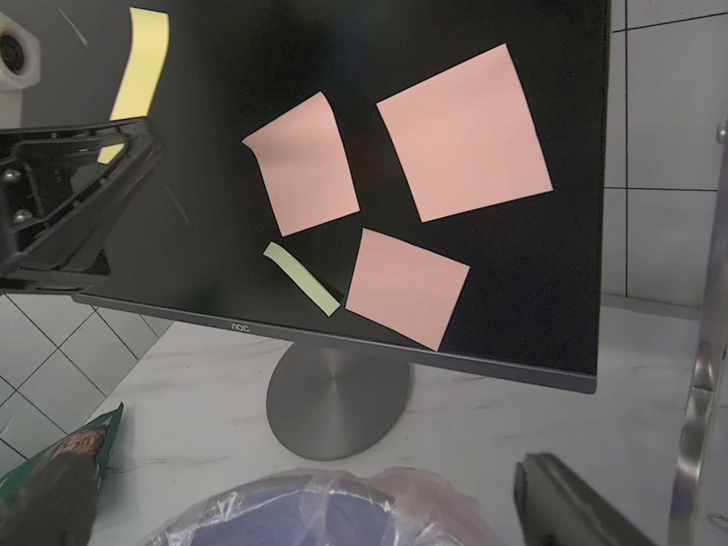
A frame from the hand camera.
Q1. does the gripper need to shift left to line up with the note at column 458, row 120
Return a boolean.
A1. False

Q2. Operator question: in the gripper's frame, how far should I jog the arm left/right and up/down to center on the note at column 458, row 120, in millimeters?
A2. 85 mm right / 24 mm up

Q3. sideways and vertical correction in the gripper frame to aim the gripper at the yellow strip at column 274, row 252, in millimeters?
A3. 32 mm left / 103 mm down

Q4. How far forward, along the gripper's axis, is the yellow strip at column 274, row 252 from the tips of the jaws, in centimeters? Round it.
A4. About 27 cm

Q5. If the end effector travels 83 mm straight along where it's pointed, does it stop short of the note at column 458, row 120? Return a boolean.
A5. True

